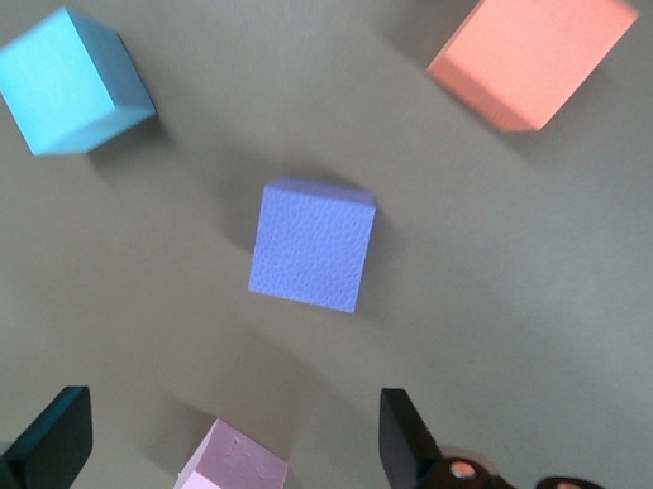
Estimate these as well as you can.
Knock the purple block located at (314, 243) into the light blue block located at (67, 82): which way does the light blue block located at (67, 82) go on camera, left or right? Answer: left
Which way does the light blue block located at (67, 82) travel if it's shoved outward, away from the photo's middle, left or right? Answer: left
